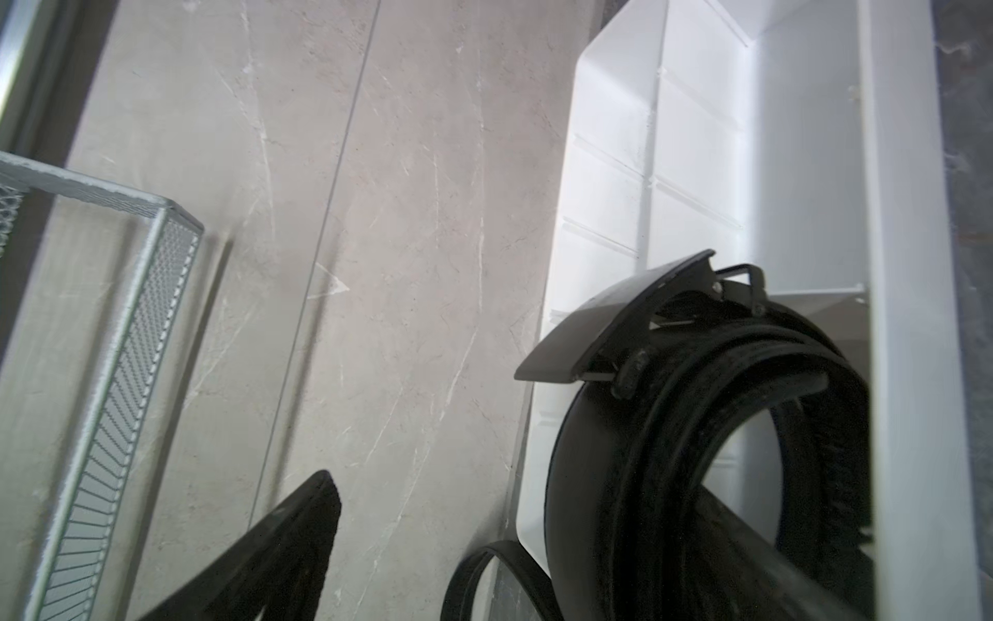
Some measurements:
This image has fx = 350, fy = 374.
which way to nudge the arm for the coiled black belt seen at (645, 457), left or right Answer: right
